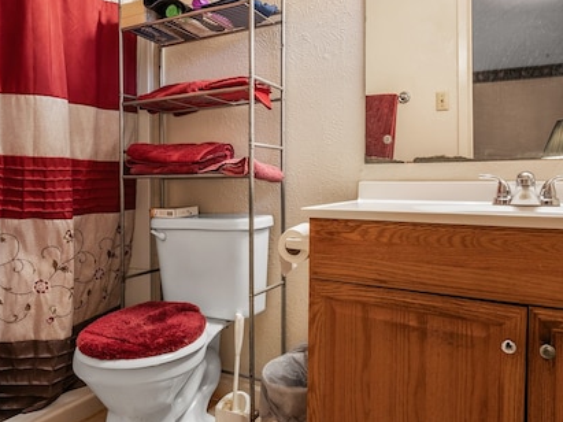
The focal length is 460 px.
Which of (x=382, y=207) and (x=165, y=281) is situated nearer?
(x=382, y=207)

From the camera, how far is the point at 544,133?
4.53 ft

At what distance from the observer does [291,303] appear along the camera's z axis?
172 centimetres

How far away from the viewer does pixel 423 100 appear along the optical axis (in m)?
1.50

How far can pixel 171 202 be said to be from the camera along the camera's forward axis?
1.90 metres

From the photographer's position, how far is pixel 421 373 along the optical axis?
1073 mm

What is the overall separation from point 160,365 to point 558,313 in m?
0.91

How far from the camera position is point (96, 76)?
1.63m

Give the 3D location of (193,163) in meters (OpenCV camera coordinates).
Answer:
(-0.29, -0.16, 1.48)

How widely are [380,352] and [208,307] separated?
669 millimetres

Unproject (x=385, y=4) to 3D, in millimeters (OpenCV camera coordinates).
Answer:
(338, -678, 1507)

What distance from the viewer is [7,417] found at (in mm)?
1409

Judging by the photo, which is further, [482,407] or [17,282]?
[17,282]

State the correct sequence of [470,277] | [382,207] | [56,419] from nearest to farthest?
[470,277] → [382,207] → [56,419]

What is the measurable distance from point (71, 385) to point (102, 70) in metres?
1.17

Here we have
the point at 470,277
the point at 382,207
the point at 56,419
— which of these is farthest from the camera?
the point at 56,419

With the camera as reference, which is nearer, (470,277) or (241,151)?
(470,277)

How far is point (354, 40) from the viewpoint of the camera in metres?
1.56

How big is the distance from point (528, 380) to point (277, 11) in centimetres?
128

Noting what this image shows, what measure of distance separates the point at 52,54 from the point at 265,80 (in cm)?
70

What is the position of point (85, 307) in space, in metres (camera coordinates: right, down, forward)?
(-0.73, 0.36, 1.65)

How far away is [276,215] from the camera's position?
1705 millimetres

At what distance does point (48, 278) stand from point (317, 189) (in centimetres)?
95
